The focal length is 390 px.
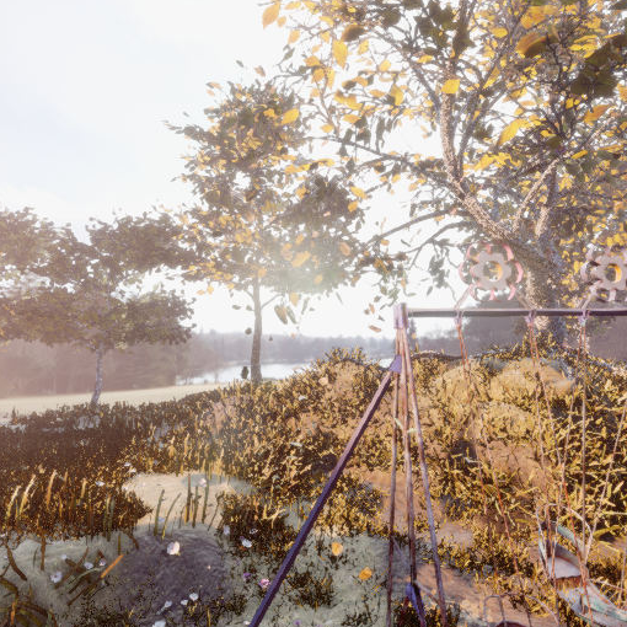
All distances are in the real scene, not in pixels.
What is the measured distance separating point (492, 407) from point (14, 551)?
15.4 m

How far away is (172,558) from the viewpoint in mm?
9552

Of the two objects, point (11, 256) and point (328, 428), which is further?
point (11, 256)

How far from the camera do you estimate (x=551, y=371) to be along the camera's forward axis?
18367 millimetres

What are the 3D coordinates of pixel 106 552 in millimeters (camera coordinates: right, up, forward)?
(-4819, -5562, 9511)

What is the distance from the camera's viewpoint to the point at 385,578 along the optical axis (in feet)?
31.7

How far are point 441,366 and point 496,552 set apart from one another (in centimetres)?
1272

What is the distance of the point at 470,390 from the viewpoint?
1775 centimetres

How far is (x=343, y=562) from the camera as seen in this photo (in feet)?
32.3

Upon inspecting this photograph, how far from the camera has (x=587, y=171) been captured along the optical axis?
20.7 meters

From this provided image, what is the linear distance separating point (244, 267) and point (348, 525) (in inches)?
1143

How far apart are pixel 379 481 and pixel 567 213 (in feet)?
91.9

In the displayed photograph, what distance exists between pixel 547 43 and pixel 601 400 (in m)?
12.5

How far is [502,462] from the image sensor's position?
1392cm

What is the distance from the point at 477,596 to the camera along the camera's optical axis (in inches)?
359

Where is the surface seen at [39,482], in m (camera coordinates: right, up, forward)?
(-8.25, -5.08, 12.29)

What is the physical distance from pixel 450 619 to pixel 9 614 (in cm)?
818

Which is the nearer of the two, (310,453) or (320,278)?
(310,453)

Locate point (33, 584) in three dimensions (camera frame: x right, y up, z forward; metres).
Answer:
(-5.66, -5.48, 8.33)

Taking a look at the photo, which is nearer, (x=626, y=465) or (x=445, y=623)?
(x=445, y=623)

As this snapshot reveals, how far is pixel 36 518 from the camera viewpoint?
10.7 meters

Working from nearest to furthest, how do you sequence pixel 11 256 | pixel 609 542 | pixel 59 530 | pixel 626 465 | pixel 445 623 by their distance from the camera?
pixel 445 623 < pixel 59 530 < pixel 609 542 < pixel 626 465 < pixel 11 256

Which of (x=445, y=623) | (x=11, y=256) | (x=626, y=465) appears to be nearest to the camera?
(x=445, y=623)
